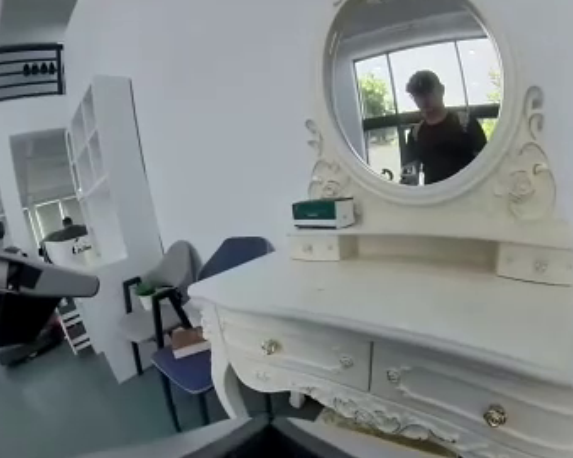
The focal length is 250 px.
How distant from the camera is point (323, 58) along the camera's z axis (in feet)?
2.297

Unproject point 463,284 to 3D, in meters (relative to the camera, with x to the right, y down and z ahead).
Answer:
(0.347, 0.092, 0.439)

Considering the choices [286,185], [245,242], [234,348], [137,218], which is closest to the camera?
[234,348]

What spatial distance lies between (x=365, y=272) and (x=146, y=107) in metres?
1.471

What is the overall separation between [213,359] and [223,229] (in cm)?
61.0

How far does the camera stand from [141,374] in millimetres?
1307

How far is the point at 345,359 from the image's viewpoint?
39.3 centimetres

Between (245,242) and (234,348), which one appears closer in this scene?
(234,348)

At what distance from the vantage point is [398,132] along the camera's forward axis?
651 millimetres

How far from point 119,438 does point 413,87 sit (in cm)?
175.6

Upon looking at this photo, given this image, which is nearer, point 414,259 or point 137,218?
point 414,259

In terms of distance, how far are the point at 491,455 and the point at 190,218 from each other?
1381 millimetres

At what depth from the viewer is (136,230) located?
1408 millimetres

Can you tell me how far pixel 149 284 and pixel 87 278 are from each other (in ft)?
4.413

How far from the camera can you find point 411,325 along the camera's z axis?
1.090ft

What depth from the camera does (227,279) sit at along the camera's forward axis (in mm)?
657

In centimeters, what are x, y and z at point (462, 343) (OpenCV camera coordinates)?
(22.8, 13.4, 27.0)

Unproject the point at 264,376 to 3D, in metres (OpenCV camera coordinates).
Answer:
(-0.048, 0.326, 0.506)

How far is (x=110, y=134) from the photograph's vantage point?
131.9 centimetres

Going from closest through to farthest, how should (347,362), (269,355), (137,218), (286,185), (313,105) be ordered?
(347,362) < (269,355) < (313,105) < (286,185) < (137,218)

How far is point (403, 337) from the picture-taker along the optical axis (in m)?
0.315

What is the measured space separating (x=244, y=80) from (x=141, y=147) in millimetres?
911
